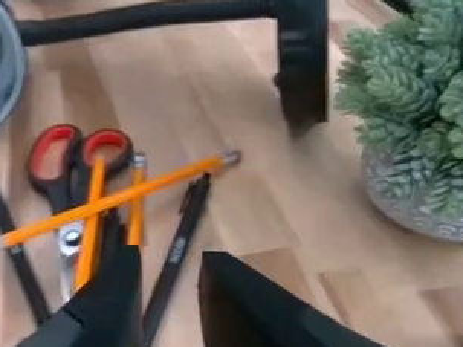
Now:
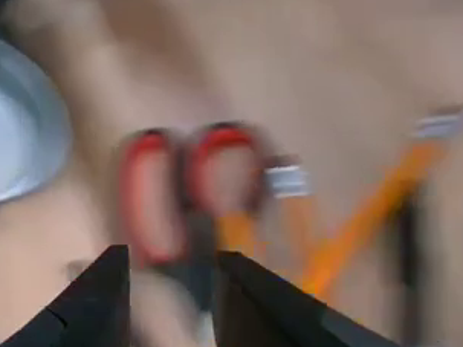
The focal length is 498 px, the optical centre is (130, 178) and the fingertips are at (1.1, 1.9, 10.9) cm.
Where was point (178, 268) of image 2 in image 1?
[53, 185]
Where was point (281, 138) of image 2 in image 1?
[139, 144]
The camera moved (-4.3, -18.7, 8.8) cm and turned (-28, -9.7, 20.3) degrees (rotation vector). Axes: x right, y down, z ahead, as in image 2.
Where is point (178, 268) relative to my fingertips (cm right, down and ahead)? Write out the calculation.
In image 1: (53, 185)
Lens distortion: small
Corrected for the turn = (53, 185) rotated by (28, 9.7, -20.3) degrees = (96, -56)
Parallax in y = -56 - 268 = -324 px
Pixels from centre = -56 - 178 = -234 px
Depth = (focal length × move down - pixels from centre × move ahead) / parallax = (498 × (-18.7) - (-234) × 8.8) / (-324) = (-9312.6 - (-2059.2)) / (-324) = -7253.4 / (-324) = 22.4 cm
Right of the camera = (x - centre x) × depth / focal length = (178 - 130) × 22.4 / 498 = 2.2 cm
Down from the camera = (y - centre y) × depth / focal length = (268 - 178) × 22.4 / 498 = 4.0 cm
From the fingertips = (right, down, depth) - fingertips = (2.2, 4.0, 22.4) - (1.1, 1.9, 10.9) = (1.1, 2.1, 11.5) cm
Would the fingertips close on that exact spot? no
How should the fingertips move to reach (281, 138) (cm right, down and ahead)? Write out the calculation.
In image 1: (139, 144)
Lens distortion: small
Corrected for the turn = (139, 144) rotated by (28, 9.7, -20.3) degrees = (169, -148)
Parallax in y = -148 - 138 = -286 px
Pixels from centre = -148 - 178 = -326 px
Depth = (focal length × move down - pixels from centre × move ahead) / parallax = (498 × (-18.7) - (-326) × 8.8) / (-286) = (-9312.6 - (-2868.8)) / (-286) = -6443.8 / (-286) = 22.5 cm
Right of the camera = (x - centre x) × depth / focal length = (281 - 130) × 22.5 / 498 = 6.8 cm
Down from the camera = (y - centre y) × depth / focal length = (138 - 178) × 22.5 / 498 = -1.8 cm
From the fingertips = (right, down, depth) - fingertips = (6.8, -1.8, 22.5) - (1.1, 1.9, 10.9) = (5.7, -3.7, 11.6) cm
Would the fingertips close on that exact spot? no
